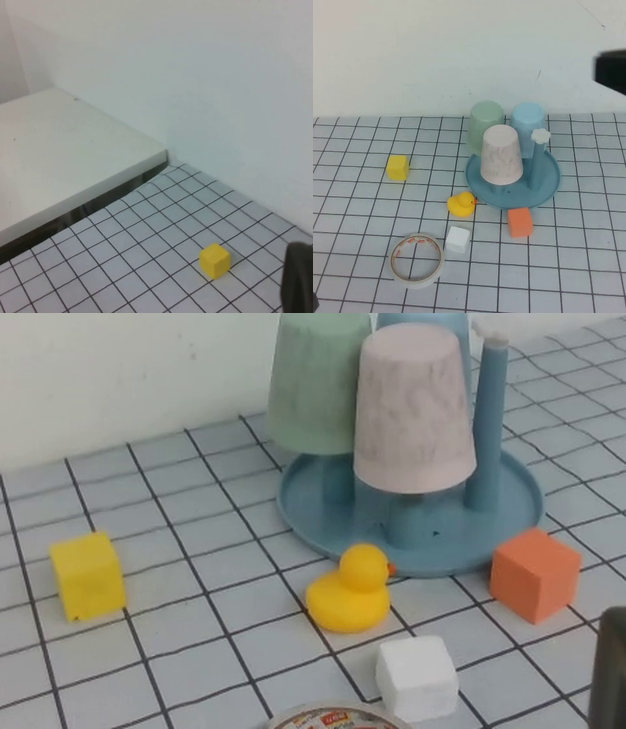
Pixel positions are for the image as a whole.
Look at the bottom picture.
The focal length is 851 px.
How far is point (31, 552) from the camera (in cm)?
56.8
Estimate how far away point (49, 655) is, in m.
0.48
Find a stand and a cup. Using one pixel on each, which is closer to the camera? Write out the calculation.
Stand: at (308, 507), depth ≈ 61.3 cm
Cup: at (412, 404), depth ≈ 48.7 cm
Compare the depths: 48.7 < 61.3
Answer: cup
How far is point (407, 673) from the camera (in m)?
0.43
